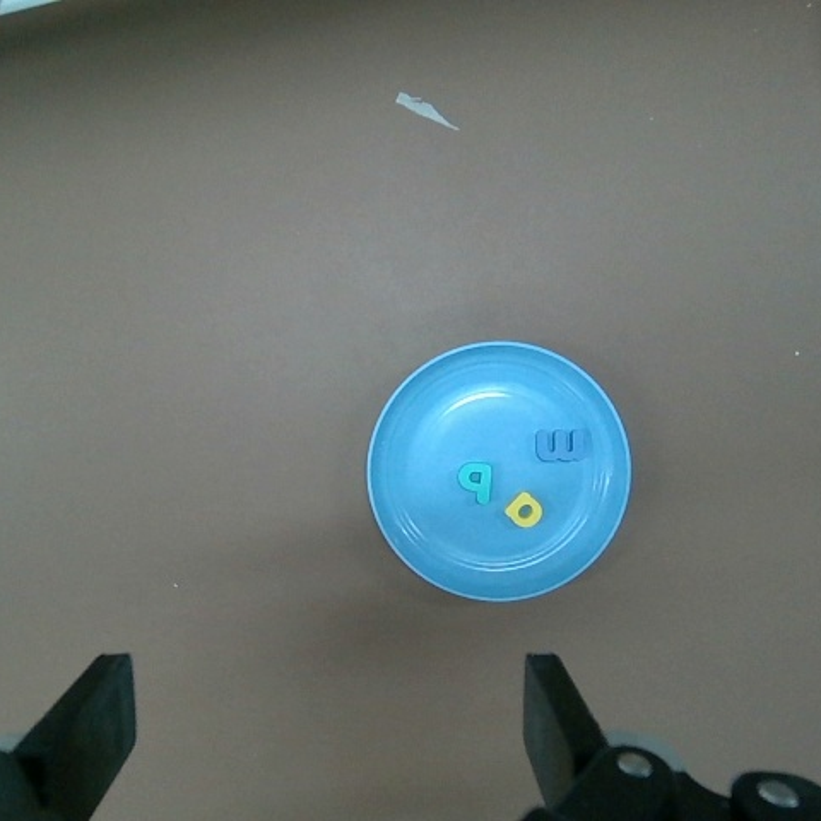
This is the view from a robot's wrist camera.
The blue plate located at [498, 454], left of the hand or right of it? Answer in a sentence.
Measured against the claw, the blue plate located at [498, 454] lies right.

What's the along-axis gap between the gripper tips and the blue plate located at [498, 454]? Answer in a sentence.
The fingertips would draw even with the blue plate located at [498, 454] after a forward move of 14.0 inches.

